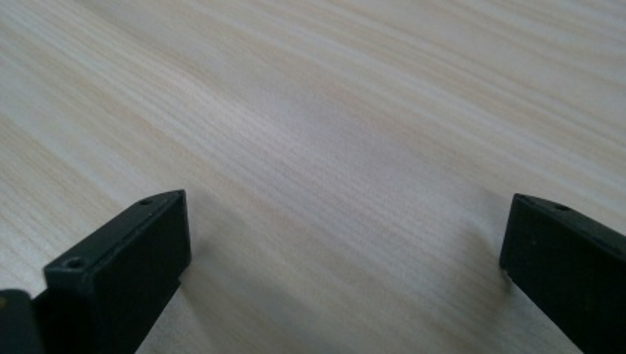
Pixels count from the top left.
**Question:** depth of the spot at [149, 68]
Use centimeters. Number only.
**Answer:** 12.4

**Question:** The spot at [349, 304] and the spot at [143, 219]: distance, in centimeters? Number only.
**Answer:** 6.0

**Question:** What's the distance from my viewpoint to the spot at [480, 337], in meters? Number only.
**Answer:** 0.090

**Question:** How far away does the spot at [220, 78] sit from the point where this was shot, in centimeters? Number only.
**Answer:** 12.2

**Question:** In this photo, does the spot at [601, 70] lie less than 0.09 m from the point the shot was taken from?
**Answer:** No

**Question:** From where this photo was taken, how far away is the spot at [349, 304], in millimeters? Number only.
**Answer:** 93

